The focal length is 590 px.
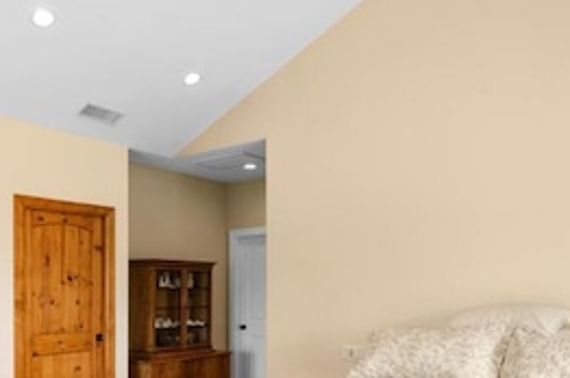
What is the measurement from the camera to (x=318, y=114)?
14.9 ft

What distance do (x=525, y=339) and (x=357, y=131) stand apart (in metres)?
1.86

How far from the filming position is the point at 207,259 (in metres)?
6.38

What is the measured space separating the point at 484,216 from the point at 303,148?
1405 mm

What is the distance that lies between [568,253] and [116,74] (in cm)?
303

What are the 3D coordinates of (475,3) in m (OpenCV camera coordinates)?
(1.14, -1.10, 4.05)

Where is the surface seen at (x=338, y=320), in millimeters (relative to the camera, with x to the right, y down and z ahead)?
(369, 958, 4173)

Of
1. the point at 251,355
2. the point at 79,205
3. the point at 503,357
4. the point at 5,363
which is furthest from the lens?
the point at 251,355

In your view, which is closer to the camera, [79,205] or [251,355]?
[79,205]

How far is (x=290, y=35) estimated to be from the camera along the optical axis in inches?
175

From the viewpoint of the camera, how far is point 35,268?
13.6ft

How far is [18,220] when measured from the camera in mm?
4025

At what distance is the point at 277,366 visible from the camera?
438 cm

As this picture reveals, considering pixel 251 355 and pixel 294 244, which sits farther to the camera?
pixel 251 355

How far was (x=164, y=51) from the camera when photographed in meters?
4.04

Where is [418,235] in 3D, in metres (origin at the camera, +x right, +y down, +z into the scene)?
(0.86, 0.34, 3.98)

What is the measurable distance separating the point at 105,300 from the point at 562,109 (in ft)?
11.2

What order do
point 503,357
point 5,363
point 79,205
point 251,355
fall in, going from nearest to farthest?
point 503,357
point 5,363
point 79,205
point 251,355

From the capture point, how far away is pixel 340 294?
420 cm

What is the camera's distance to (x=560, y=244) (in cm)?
356

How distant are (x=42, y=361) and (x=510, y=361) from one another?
10.3 feet

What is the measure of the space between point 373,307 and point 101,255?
2215 millimetres

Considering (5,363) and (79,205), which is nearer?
(5,363)
